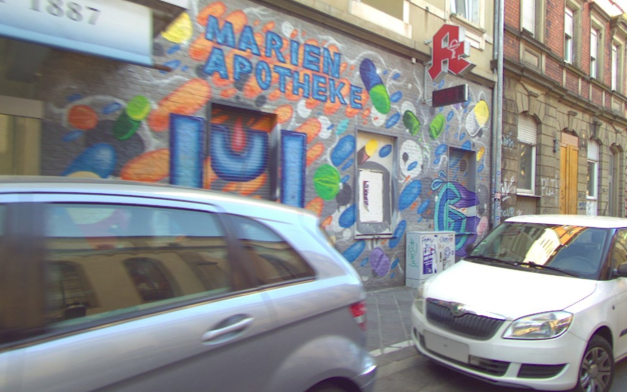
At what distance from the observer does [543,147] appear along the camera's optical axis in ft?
36.9

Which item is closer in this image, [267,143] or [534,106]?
[267,143]

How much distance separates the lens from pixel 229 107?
19.3 ft

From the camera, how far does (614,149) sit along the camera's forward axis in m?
15.6

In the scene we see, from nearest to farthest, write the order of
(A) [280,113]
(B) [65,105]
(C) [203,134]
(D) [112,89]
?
(B) [65,105] < (D) [112,89] < (C) [203,134] < (A) [280,113]

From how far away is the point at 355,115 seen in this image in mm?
7120

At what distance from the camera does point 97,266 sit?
112 inches

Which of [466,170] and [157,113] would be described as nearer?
[157,113]

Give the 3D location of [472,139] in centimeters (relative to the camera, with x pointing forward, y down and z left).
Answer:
(931, -118, -346)

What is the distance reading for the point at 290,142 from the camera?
6.29m

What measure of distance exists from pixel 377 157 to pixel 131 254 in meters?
5.36

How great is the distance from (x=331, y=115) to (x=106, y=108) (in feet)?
10.6

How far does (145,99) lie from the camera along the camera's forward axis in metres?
5.07

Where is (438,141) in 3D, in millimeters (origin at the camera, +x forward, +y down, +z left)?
(8515, -1034, -2488)

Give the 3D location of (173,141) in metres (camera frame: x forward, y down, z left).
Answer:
(5.25, -0.63, 1.67)

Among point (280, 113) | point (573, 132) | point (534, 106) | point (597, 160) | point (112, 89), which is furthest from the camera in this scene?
point (597, 160)

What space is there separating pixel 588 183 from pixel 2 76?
14781mm

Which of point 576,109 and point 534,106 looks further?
point 576,109

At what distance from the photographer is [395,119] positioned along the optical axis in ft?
25.4

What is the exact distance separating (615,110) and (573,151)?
3.35m

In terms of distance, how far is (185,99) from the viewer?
17.6ft

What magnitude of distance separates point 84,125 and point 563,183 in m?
12.2

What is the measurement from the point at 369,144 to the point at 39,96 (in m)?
4.82
